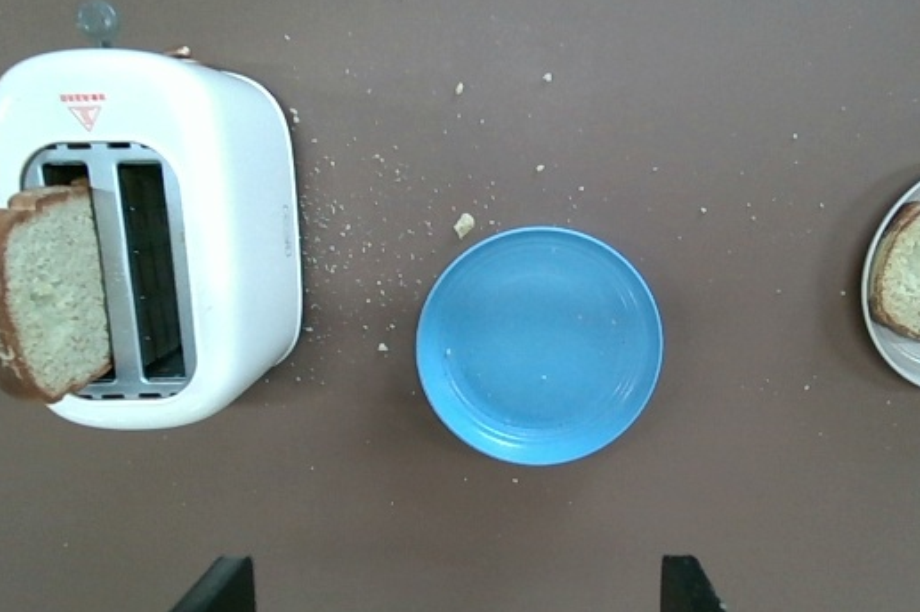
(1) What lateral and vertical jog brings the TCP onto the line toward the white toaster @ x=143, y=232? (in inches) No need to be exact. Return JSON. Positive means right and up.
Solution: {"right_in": -8, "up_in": 3}
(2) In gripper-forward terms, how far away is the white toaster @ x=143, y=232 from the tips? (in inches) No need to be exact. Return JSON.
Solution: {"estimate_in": 10}
